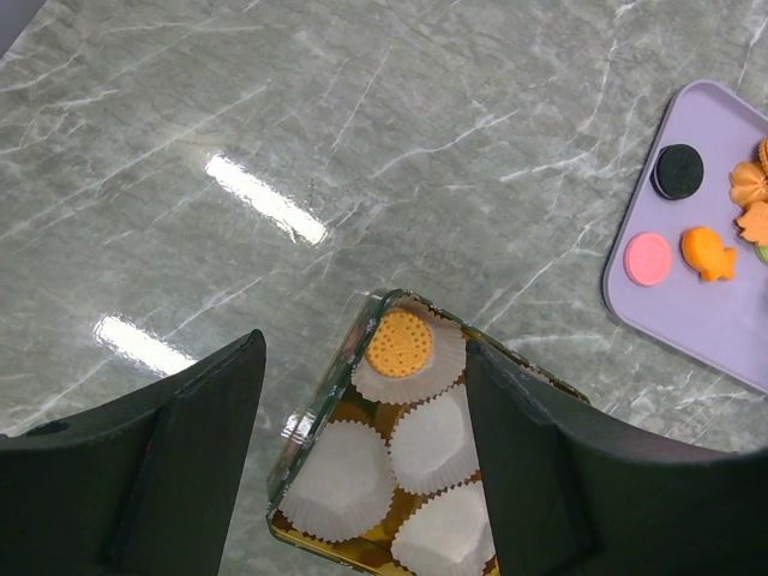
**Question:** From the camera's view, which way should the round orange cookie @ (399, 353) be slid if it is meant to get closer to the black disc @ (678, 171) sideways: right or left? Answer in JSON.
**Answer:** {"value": "right"}

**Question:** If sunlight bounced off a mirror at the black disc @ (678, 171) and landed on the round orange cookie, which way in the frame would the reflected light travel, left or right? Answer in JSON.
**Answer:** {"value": "left"}

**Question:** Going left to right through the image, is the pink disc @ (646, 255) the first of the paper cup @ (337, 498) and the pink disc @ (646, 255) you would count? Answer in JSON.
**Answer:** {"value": "no"}

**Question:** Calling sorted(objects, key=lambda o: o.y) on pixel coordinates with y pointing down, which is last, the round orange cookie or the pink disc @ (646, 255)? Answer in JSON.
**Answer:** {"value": "the round orange cookie"}

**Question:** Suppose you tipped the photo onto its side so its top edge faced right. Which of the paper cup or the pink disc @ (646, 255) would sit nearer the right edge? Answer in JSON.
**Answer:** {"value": "the pink disc"}

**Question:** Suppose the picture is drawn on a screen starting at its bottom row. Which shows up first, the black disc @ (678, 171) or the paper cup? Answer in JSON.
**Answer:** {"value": "the paper cup"}

